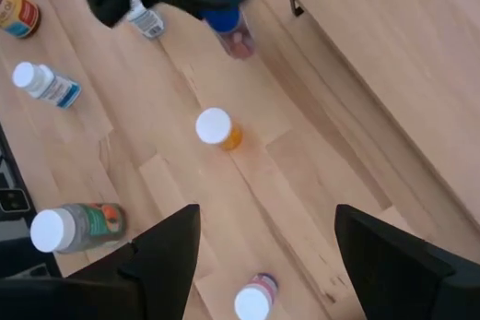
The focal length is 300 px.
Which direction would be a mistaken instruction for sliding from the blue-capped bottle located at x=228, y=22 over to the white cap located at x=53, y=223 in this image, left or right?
right

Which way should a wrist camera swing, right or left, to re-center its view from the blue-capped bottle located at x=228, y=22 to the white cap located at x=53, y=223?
left

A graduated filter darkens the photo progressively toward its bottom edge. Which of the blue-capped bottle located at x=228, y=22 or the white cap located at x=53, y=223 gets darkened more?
the white cap

